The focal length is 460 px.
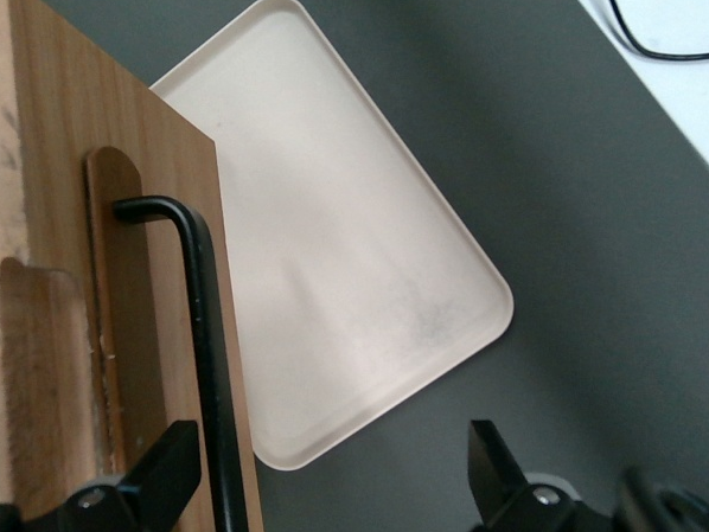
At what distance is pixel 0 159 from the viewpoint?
0.420 ft

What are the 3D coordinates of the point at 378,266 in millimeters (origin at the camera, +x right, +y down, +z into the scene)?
(22, 0, 414)

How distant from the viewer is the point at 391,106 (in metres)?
0.420

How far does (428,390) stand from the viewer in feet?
1.319

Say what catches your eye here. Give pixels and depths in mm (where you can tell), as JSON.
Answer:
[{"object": "thin black wire handle", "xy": [204, 343]}, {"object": "beige tray", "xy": [352, 248], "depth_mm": 419}]

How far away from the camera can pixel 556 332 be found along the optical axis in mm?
386

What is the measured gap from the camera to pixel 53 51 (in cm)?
15.0

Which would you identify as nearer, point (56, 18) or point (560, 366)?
point (56, 18)

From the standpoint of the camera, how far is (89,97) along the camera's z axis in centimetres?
16.6

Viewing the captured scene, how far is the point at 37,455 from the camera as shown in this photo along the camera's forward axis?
0.120 metres

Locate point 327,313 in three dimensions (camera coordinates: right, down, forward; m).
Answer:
(-0.024, 0.044, 0.420)

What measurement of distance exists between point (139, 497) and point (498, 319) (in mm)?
337

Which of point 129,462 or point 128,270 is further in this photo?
point 128,270

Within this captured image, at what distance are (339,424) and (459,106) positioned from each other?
307mm

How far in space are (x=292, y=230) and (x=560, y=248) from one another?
9.40 inches

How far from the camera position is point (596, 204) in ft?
1.267

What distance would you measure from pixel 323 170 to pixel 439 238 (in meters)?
0.125
